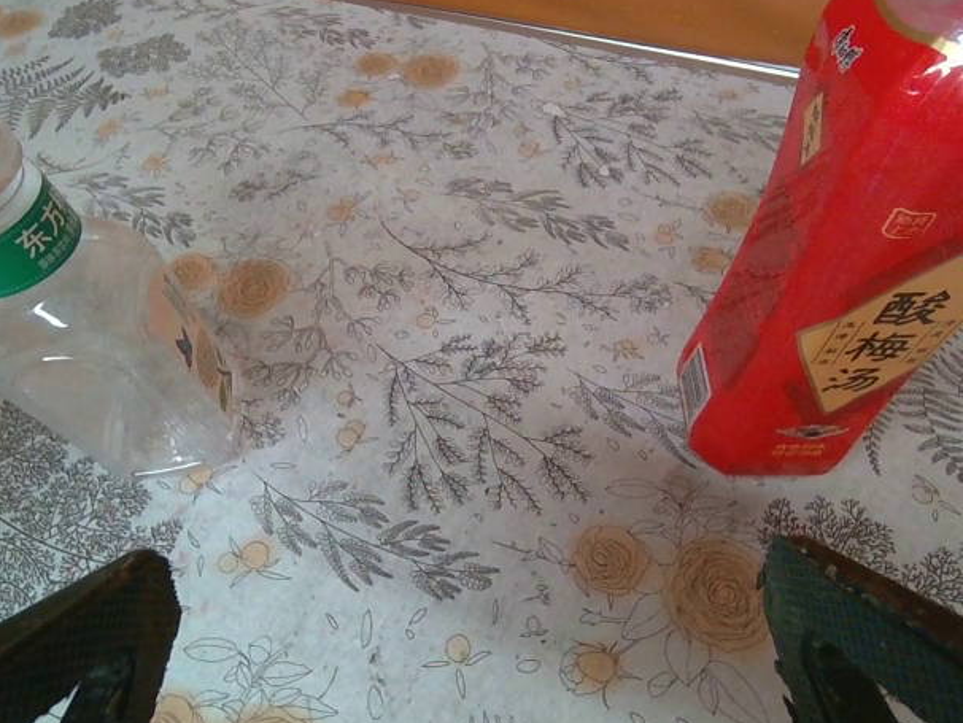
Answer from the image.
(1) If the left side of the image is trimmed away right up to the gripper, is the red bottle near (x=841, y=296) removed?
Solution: no
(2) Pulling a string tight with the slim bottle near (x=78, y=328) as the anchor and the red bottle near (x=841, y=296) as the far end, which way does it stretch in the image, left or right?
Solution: right
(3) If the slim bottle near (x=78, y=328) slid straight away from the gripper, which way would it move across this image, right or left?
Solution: left
